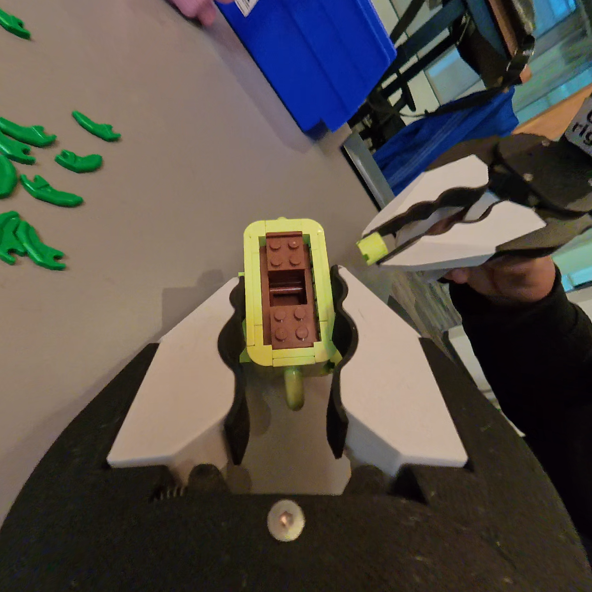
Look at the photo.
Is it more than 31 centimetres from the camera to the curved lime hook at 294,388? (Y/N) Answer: N
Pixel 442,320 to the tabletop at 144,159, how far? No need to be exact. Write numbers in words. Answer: three hundred fifty centimetres
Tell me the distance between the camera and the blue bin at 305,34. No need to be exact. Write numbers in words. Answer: twenty-nine centimetres
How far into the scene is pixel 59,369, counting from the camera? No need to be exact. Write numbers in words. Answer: ten centimetres
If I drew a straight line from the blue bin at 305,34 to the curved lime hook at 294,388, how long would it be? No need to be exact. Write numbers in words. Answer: thirty-two centimetres
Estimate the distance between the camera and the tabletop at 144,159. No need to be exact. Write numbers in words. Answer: sixteen centimetres
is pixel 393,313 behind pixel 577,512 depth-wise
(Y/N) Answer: N
